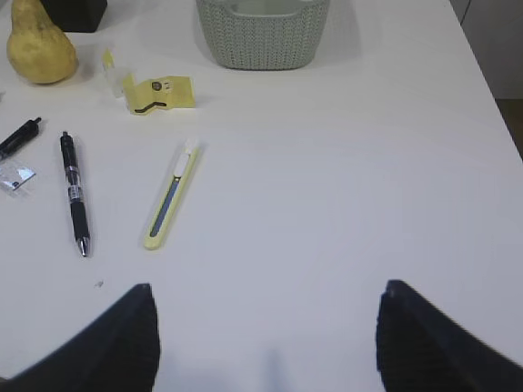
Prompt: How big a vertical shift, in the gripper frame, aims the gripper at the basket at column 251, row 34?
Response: 3.8 cm up

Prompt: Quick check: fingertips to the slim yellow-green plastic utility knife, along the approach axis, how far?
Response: about 28.7 cm

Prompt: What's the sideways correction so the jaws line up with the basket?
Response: 0.7 cm to the left

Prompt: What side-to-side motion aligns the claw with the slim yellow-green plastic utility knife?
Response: 7.6 cm to the left

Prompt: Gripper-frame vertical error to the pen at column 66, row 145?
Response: 5.5 cm down

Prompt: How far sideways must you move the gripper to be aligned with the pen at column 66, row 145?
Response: 18.4 cm to the left

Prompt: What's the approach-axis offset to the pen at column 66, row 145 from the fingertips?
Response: about 31.9 cm

